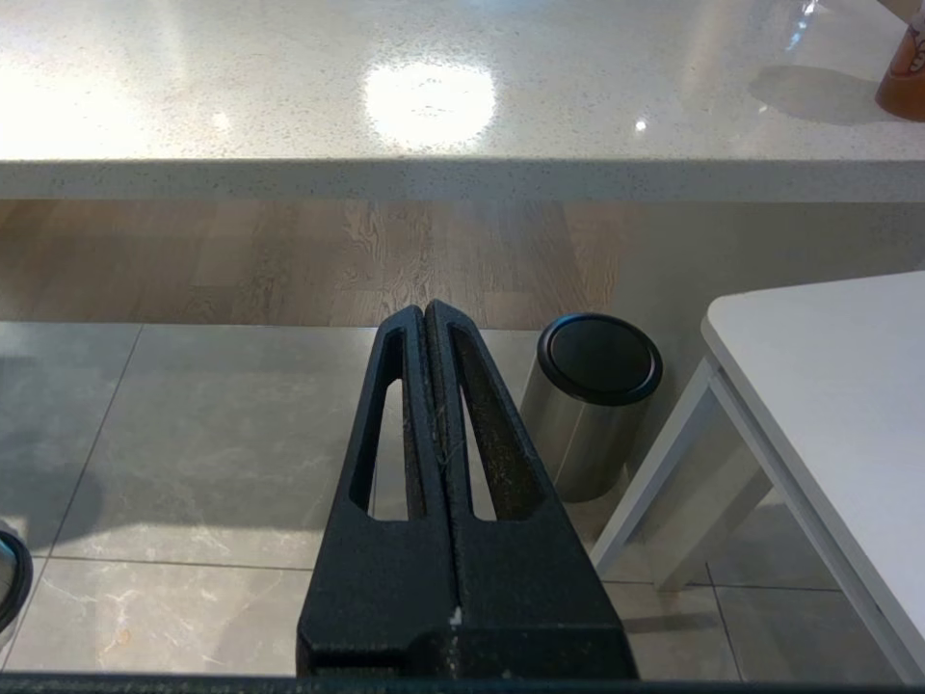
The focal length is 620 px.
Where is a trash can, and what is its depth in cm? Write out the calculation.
Location: (597, 367)
Opposite edges: (527, 384), (638, 428)
Apparent span = sqrt((638 - 527)^2 + (428 - 384)^2) = 119 px
True span ≈ 19.3 cm
Depth = focal length * true span / apparent span = 620 * 19.3 / 119 = 100.6 cm
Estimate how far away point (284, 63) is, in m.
0.590
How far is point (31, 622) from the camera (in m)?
1.052
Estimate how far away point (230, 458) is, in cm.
125.4
